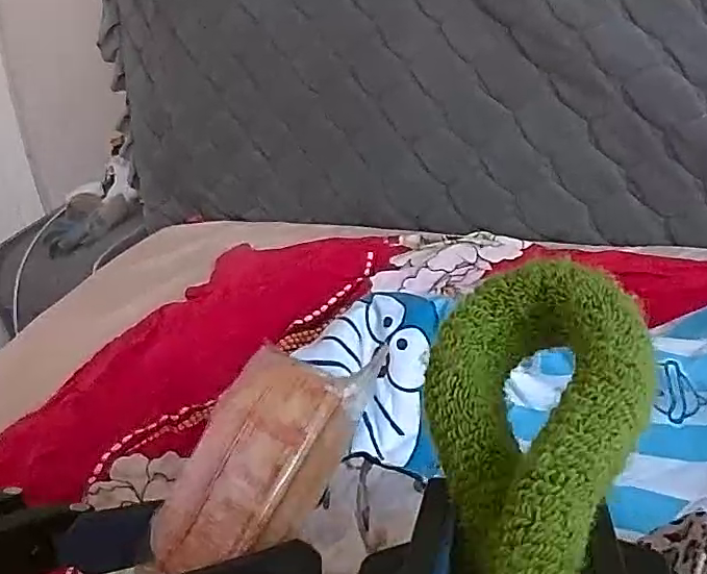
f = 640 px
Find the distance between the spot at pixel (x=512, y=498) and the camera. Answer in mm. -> The spot at pixel (x=512, y=498) lies at roughly 91 mm from the camera.
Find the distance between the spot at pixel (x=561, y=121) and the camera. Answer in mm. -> The spot at pixel (x=561, y=121) lies at roughly 497 mm from the camera.
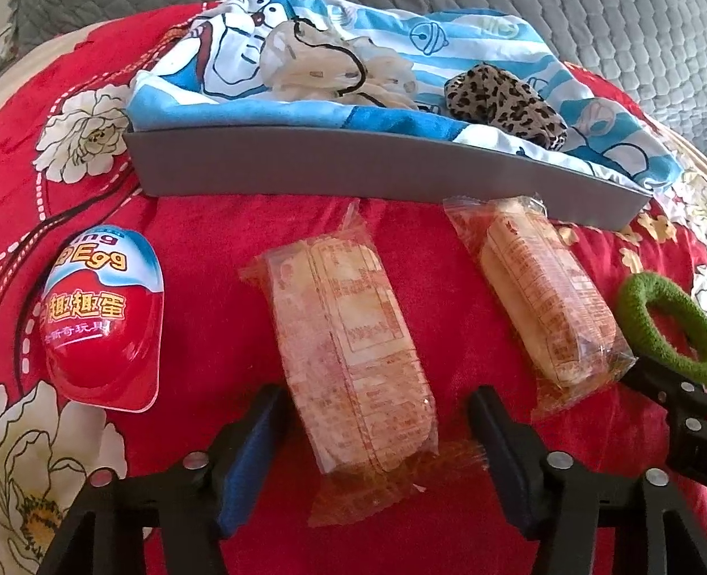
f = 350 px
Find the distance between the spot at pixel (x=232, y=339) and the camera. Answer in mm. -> The spot at pixel (x=232, y=339) lies at roughly 117 mm from the camera.
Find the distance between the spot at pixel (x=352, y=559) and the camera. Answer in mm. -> The spot at pixel (x=352, y=559) lies at roughly 82 mm from the camera.
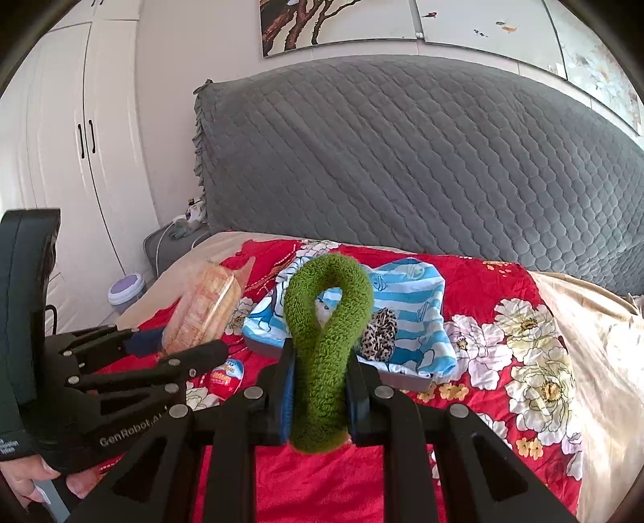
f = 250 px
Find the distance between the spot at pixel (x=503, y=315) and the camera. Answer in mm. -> The spot at pixel (x=503, y=315) lies at roughly 360 mm from the camera.
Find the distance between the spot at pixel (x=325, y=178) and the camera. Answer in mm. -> The spot at pixel (x=325, y=178) lies at roughly 667 mm from the camera.
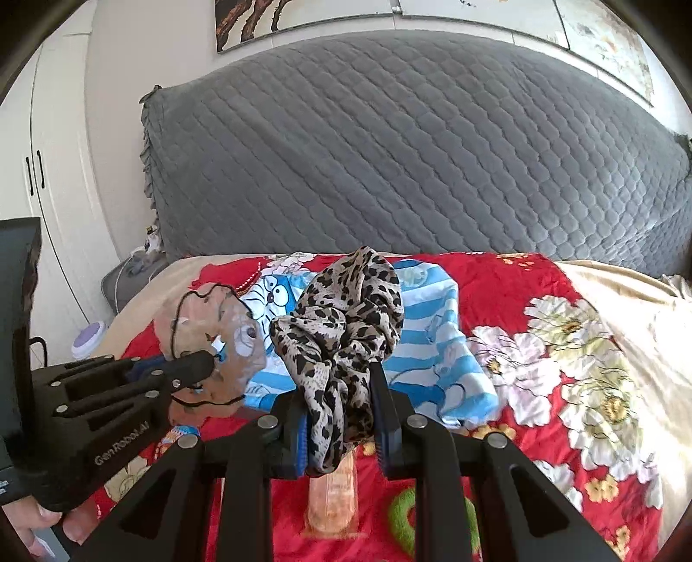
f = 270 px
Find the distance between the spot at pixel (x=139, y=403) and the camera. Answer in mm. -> The spot at pixel (x=139, y=403) lies at roughly 82 mm from the camera.
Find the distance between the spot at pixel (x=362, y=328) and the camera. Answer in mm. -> The spot at pixel (x=362, y=328) lies at roughly 119 mm from the camera.
